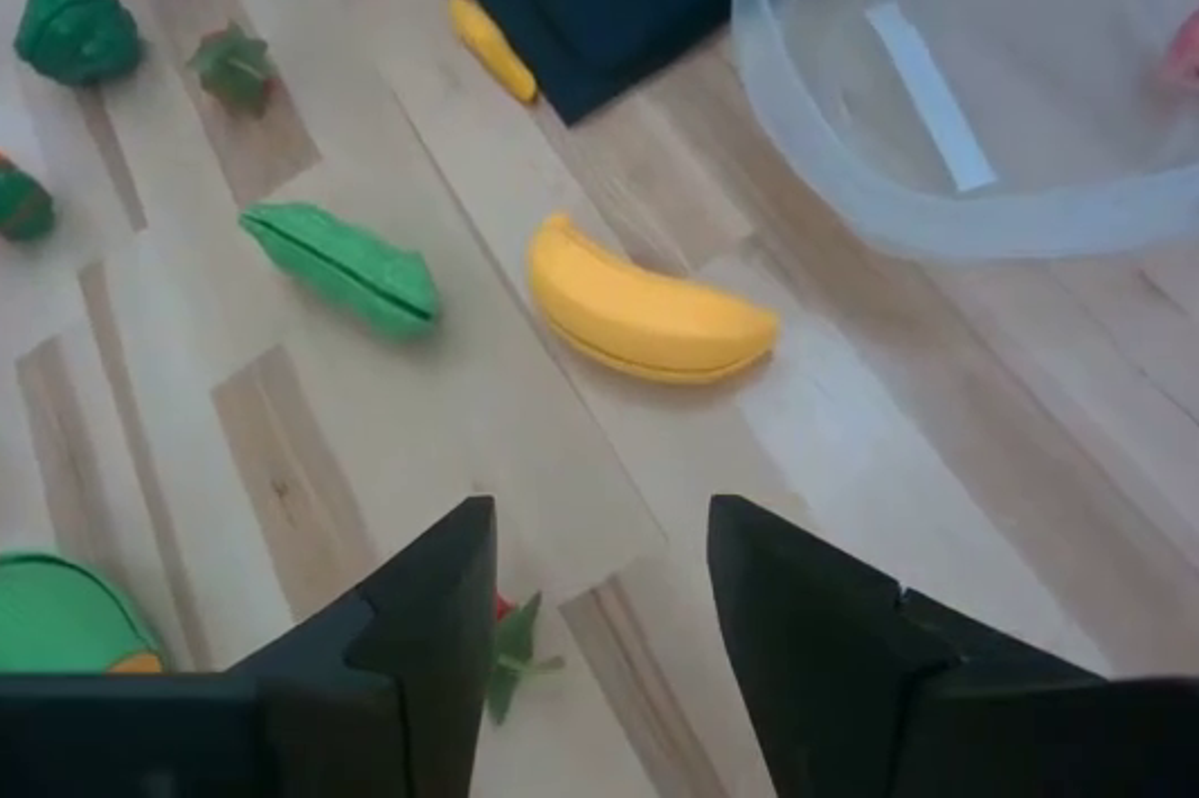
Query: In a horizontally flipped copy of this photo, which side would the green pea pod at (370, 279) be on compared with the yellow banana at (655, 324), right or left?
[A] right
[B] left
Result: [A] right
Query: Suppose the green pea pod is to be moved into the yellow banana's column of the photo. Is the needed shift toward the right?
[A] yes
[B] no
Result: [A] yes
